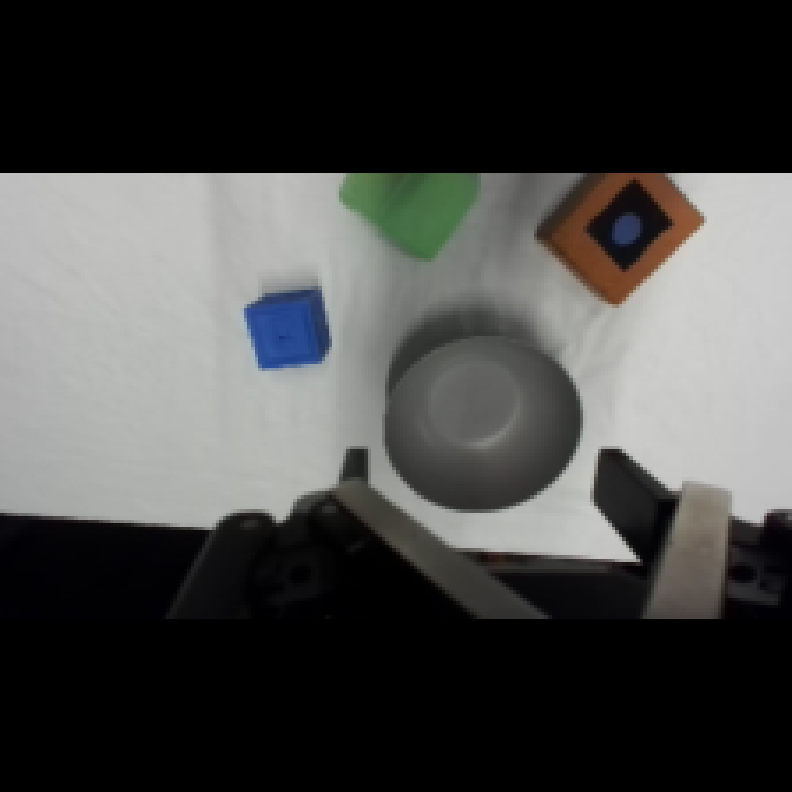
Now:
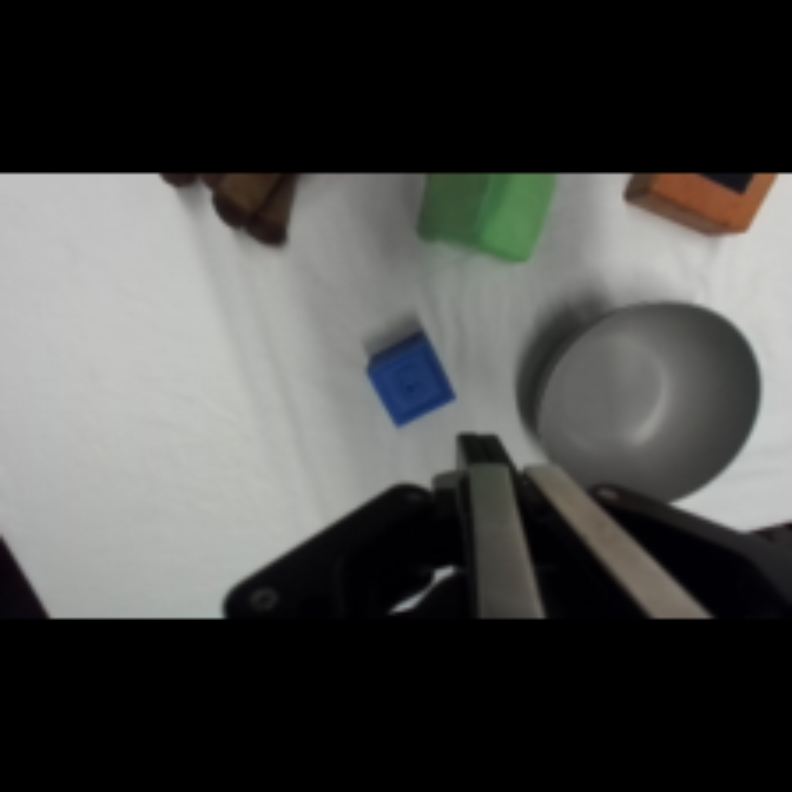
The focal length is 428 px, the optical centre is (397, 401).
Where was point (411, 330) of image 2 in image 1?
[308, 285]
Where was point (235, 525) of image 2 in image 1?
[95, 406]
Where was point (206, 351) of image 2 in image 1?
[102, 232]
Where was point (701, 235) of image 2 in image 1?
[589, 293]
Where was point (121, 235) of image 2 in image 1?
out of view
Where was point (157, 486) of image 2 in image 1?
[23, 344]
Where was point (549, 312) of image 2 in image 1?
[439, 314]
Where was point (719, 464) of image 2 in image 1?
[527, 492]
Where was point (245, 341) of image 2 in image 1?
[144, 236]
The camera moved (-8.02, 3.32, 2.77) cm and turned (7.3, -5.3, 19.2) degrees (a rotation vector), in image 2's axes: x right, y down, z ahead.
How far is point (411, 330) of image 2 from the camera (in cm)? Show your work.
Same point in image 1: (308, 285)
Lens distortion: small
Without the rotation = (308, 285) rotated by (-7.3, 5.3, -19.2) degrees = (327, 370)
Parallax in x = 327 - 411 = -84 px
Pixels from centre = 327 - 397 = -70 px
Depth = (focal length × move right - pixels from centre × move ahead) / parallax = (428 × (-8.02) - (-70) × 2.77) / (-84) = (-3432.56 - (-193.9)) / (-84) = -3238.66 / (-84) = 38.6 cm
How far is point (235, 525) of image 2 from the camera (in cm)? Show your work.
Same point in image 1: (95, 406)
Lens distortion: small
Without the rotation = (95, 406) rotated by (-7.3, 5.3, -19.2) degrees = (170, 548)
Parallax in x = 170 - 235 = -65 px
Pixels from centre = 170 - 397 = -227 px
Depth = (focal length × move right - pixels from centre × move ahead) / parallax = (428 × (-8.02) - (-227) × 2.77) / (-65) = (-3432.56 - (-628.79)) / (-65) = -2803.77 / (-65) = 43.1 cm
